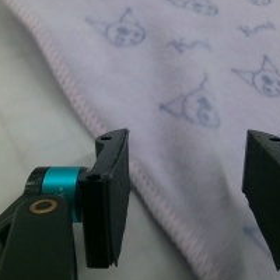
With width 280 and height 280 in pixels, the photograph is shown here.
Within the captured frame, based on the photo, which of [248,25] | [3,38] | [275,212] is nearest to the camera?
[275,212]

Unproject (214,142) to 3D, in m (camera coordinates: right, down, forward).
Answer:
(0.028, 0.001, 0.111)

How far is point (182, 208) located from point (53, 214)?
4.2 cm

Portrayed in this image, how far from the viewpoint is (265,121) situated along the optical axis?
0.135 metres

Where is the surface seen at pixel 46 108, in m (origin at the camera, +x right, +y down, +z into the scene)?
(-0.036, -0.012, 0.122)

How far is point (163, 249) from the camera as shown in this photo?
0.097 meters

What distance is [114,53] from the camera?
0.134 meters

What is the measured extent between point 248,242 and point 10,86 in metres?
0.106

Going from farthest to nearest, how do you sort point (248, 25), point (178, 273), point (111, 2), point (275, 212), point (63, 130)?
point (248, 25)
point (111, 2)
point (63, 130)
point (178, 273)
point (275, 212)

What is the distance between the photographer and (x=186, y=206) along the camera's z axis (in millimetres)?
93

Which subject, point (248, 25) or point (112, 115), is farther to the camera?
point (248, 25)

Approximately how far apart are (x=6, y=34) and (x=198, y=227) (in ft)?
0.383

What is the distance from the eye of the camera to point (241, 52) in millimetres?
165

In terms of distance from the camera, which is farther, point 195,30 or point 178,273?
point 195,30

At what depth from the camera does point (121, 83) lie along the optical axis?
0.122 m

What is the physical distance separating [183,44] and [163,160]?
76 millimetres

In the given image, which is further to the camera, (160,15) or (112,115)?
(160,15)

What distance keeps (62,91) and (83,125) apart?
0.017m

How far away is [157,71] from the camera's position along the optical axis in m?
0.132

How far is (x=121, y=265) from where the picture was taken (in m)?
0.095

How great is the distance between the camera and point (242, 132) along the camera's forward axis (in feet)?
0.409

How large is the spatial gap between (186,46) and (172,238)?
0.097 meters

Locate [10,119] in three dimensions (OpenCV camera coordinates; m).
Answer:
(-0.048, -0.008, 0.117)
